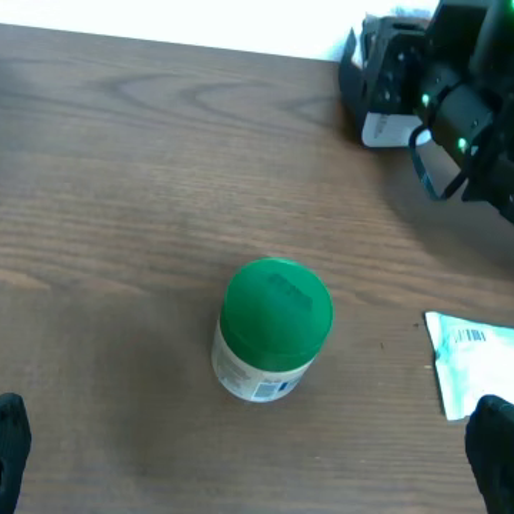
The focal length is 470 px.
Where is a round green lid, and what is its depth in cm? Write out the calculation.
Pixel: (277, 307)
Edge pixels: (250, 364), (300, 265)
Size in pixels = sqrt((300 - 250)^2 + (364 - 265)^2) = 111 px
True size: about 6.8 cm
Distance from the camera = focal length * true size / size in pixels = 470 * 6.8 / 111 = 28.8 cm
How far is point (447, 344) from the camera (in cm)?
36.1
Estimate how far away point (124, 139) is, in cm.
45.2
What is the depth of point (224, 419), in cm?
31.3
